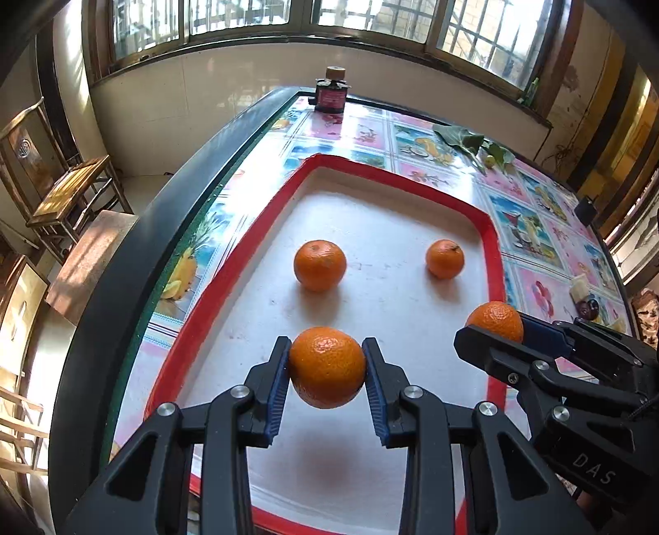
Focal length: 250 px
Ranking the surface at column 483, row 214 and the surface at column 269, row 370 by depth, the farther comes out as the surface at column 483, row 214.
The distance from the camera to the surface at column 398, row 261 is 20.1 centimetres.
Out of the surface at column 185, row 181 and the surface at column 181, row 135, closest to the camera is the surface at column 185, row 181.
The scene depth at the surface at column 164, row 159 is 123.4 centimetres.
From the lens, the surface at column 351, row 77 is about 84.7 centimetres away.
From the surface at column 398, row 261 to the surface at column 164, row 159 it is 166.9 centimetres.
